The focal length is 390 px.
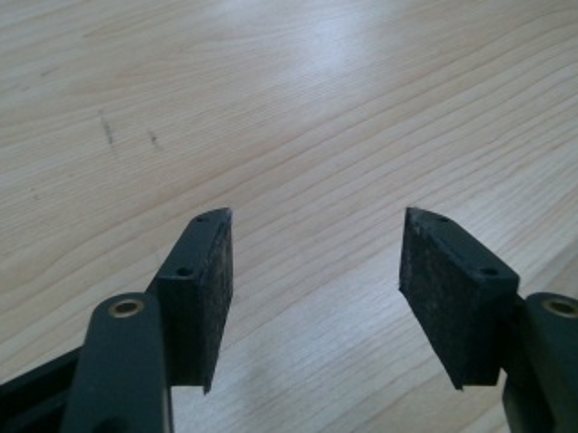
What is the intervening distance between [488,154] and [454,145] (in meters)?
0.02

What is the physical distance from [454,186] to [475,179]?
0.037ft

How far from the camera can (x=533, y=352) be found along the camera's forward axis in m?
0.06

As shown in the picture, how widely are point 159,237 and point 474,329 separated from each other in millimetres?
136

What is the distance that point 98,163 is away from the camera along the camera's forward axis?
0.648 ft

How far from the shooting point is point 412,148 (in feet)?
0.64

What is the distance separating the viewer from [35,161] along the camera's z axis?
0.20 meters

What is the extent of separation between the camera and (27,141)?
0.21m

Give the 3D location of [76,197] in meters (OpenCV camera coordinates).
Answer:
(-0.103, -0.009, 0.186)

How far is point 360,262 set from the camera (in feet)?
0.54

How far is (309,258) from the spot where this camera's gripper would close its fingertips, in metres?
0.05

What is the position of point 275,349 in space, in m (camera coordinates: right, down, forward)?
(-0.005, 0.049, 0.145)

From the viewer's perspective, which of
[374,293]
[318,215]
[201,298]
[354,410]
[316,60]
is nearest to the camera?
[201,298]

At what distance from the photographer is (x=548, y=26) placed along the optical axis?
0.25 meters

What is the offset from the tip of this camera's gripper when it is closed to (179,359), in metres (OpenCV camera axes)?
(-0.027, 0.020, -0.038)

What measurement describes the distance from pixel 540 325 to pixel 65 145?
220 mm

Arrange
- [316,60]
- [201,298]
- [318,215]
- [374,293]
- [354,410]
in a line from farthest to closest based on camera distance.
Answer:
1. [316,60]
2. [318,215]
3. [374,293]
4. [354,410]
5. [201,298]

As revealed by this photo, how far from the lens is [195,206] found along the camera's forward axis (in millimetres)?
181

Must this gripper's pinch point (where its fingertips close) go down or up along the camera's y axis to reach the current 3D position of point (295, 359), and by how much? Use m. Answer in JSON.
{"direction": "down", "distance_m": 0.045}

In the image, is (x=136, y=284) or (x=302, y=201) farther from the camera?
(x=302, y=201)

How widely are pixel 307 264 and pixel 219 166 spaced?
0.224 feet

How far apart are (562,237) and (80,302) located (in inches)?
7.95

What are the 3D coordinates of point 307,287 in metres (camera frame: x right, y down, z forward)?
(0.007, 0.029, 0.158)

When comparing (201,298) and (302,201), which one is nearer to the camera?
(201,298)

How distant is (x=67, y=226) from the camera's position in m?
0.18

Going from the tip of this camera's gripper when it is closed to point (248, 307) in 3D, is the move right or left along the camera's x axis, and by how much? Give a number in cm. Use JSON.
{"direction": "left", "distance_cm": 2.2}

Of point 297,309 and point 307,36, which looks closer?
point 297,309
